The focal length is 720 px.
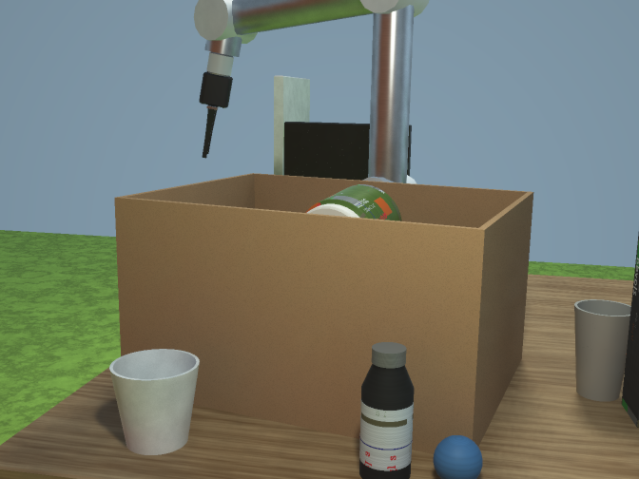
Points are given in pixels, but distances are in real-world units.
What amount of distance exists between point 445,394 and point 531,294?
2.097ft

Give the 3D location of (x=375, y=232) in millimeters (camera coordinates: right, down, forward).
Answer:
(52, -7, 669)

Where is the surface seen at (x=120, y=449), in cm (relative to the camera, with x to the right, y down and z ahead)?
(-18.8, 19.8, 69.2)

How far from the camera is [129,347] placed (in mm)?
814

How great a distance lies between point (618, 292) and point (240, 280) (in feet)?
2.673

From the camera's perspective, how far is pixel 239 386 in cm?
76.2

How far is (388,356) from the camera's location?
61.2 centimetres

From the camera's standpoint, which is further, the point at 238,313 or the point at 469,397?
the point at 238,313

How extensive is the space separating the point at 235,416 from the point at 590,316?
400 mm

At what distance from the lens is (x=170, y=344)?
79.0 cm

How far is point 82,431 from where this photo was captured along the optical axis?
72.8 centimetres

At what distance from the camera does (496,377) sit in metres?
0.763

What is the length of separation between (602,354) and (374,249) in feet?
1.019

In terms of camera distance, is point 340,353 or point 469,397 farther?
point 340,353

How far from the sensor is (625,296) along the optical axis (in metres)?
1.248

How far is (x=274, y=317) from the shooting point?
28.75 inches

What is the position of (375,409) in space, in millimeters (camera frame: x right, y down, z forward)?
(48, 145, 616)

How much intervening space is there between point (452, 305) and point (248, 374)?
23.4 centimetres

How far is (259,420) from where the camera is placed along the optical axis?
75.3 centimetres

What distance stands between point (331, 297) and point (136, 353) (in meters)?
0.201
